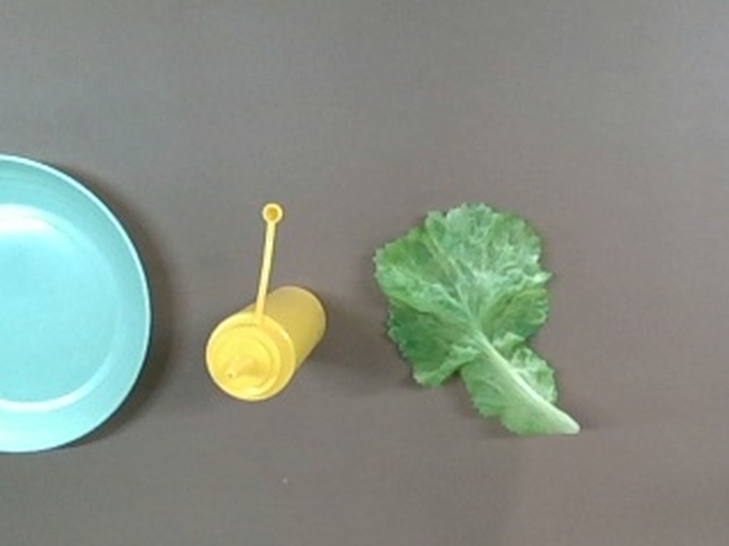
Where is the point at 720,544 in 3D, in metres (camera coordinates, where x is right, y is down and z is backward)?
(0.257, 0.195, -0.607)

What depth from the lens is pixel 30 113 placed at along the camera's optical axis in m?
0.620

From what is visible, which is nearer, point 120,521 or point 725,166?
point 725,166

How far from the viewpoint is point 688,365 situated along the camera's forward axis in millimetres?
599

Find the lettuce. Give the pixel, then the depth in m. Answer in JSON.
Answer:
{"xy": [473, 308], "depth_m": 0.588}

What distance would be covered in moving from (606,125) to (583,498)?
25.9 cm

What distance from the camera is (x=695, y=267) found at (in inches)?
23.37

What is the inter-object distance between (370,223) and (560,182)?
13.1cm

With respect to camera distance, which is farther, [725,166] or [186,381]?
[186,381]

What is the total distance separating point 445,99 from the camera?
598mm

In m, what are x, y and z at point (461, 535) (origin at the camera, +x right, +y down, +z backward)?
(0.070, 0.189, -0.621)

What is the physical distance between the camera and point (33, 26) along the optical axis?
2.018ft

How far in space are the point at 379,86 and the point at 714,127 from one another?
223 mm

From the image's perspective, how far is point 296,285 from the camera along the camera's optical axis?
616 millimetres

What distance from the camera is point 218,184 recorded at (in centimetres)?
61.5

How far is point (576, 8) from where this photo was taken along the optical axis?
0.586 m

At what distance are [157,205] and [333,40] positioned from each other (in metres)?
0.161

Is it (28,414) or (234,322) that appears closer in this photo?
(234,322)
